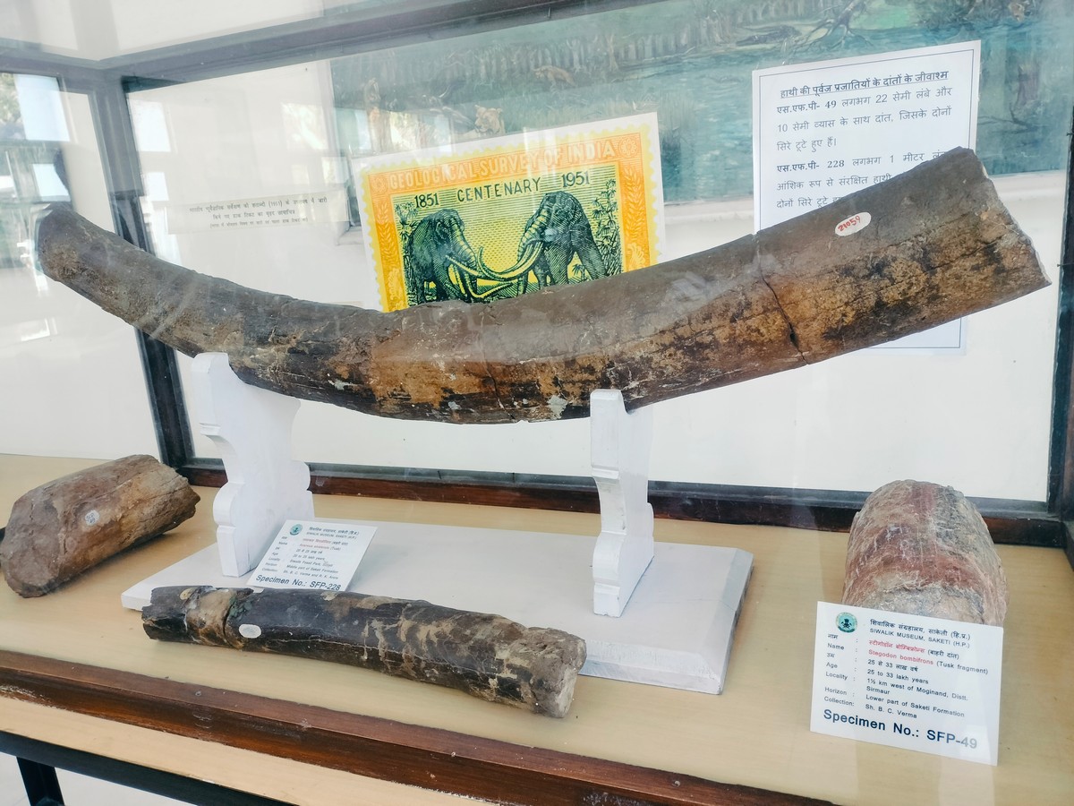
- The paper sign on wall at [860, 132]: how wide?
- approx. 23.2 cm
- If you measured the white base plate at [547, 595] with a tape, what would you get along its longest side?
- approx. 57.0 cm
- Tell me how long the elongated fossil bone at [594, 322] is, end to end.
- approx. 83.7 cm
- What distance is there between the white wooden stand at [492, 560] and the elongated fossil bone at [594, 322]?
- approx. 29.9 cm
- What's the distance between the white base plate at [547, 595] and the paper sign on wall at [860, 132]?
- approx. 51.8 cm
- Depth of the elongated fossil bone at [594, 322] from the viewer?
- approx. 83.4 cm
